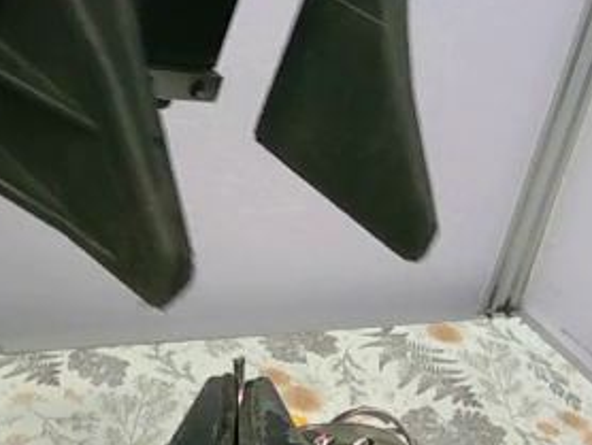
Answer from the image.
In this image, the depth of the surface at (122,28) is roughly 16.5 cm.
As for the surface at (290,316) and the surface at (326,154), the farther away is the surface at (290,316).
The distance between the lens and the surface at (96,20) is 16.2 cm.
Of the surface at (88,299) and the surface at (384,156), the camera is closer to the surface at (384,156).
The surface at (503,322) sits 102.0 cm from the camera.
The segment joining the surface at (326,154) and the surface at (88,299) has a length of 67.7 cm.
